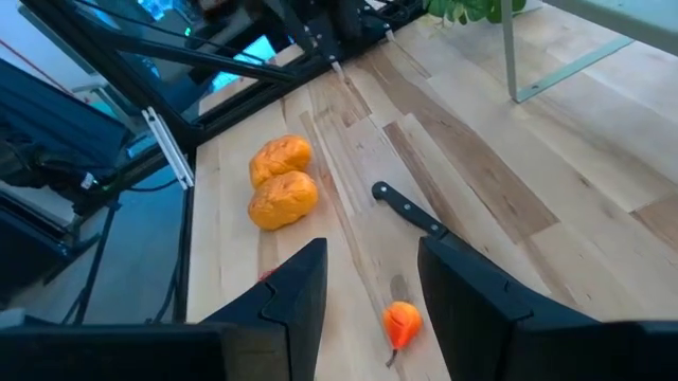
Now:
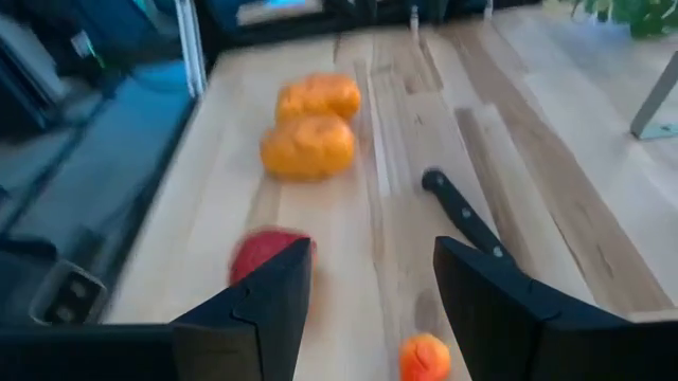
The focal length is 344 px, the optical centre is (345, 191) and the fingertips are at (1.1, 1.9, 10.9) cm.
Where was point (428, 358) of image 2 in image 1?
[402, 317]
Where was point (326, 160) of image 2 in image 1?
[298, 206]
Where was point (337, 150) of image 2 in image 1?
[303, 196]
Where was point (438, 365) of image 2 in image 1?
[408, 320]
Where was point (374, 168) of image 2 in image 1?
[337, 197]
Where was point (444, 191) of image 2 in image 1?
[389, 195]
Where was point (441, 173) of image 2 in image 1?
[383, 182]
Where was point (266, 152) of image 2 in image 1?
[255, 217]
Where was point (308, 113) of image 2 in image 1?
[274, 175]
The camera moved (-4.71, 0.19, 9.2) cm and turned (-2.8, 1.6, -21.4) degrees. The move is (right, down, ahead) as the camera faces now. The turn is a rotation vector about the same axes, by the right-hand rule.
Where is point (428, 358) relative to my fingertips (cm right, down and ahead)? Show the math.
Match in image 1: (402, 317)
Lens distortion: small
Corrected for the turn = (402, 317) rotated by (2.8, -1.6, 21.4) degrees = (346, 308)
Disparity in x = 346 − 428 = -82 px
Pixels from centre = 346 − 345 = 1 px
Depth = (focal length × move right − pixels from centre × move ahead) / disparity = (344 × (-4.71) − 1 × 9.2) / (-82) = (-1620.24 − 9.2) / (-82) = -1629.44 / (-82) = 19.9 cm
Right of the camera = (x − centre x) × depth / focal length = (428 − 345) × 19.9 / 344 = 4.8 cm
Down from the camera = (y − centre y) × depth / focal length = (358 − 191) × 19.9 / 344 = 9.7 cm
Offset = (right, down, depth) − fingertips = (4.8, 9.7, 19.9) − (1.1, 1.9, 10.9) = (3.7, 7.8, 9.0) cm
Is that point where the fingertips would close? no
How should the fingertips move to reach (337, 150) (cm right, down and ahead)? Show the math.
Match in image 1: (303, 196)
Lens distortion: small
Corrected for the turn = (303, 196) rotated by (2.8, -1.6, 21.4) degrees = (298, 162)
Disparity in x = 298 − 337 = -39 px
Pixels from centre = 298 − 345 = -47 px
Depth = (focal length × move right − pixels from centre × move ahead) / disparity = (344 × (-4.71) − (-47) × 9.2) / (-39) = (-1620.24 − (-432.4)) / (-39) = -1187.84 / (-39) = 30.5 cm
Right of the camera = (x − centre x) × depth / focal length = (337 − 345) × 30.5 / 344 = -0.7 cm
Down from the camera = (y − centre y) × depth / focal length = (150 − 191) × 30.5 / 344 = -3.6 cm
Offset = (right, down, depth) − fingertips = (-0.7, -3.6, 30.5) − (1.1, 1.9, 10.9) = (-1.8, -5.5, 19.6) cm
Is that point where the fingertips would close? no
